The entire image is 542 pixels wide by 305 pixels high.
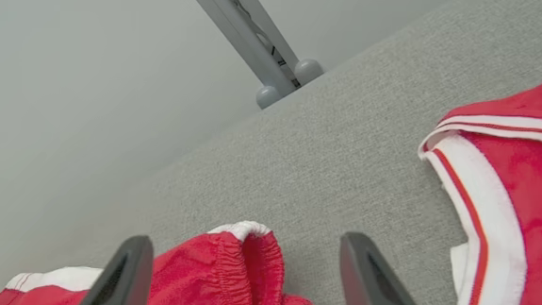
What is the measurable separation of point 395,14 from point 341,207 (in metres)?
0.476

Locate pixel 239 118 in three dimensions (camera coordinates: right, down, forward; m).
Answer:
(-0.052, -0.054, 0.767)

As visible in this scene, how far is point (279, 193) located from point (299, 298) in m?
0.110

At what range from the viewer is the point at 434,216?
0.246 meters

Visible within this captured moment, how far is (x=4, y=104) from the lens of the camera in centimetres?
72.4

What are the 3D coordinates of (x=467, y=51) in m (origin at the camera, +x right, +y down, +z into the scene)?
(0.132, -0.067, 0.331)

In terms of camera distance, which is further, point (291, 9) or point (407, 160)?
point (291, 9)

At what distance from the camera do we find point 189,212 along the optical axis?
0.385 meters

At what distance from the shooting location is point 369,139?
1.048 ft

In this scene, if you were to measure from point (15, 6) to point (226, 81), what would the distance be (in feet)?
1.015

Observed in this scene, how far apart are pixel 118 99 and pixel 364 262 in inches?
27.45

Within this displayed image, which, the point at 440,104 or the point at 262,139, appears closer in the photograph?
the point at 440,104

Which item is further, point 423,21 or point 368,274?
point 423,21

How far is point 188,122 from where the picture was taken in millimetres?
767

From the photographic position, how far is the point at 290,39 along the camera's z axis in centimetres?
70.5

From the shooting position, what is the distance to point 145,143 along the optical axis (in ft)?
2.585

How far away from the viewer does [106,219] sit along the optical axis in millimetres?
482

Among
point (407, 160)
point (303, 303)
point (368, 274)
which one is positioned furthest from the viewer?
point (407, 160)

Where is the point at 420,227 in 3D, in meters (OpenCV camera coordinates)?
(0.078, 0.039, 0.245)

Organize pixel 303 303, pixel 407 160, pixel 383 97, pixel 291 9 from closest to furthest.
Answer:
pixel 303 303 < pixel 407 160 < pixel 383 97 < pixel 291 9

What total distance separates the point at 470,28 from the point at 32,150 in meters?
0.710

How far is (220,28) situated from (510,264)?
570mm

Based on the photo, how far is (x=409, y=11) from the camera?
26.95 inches
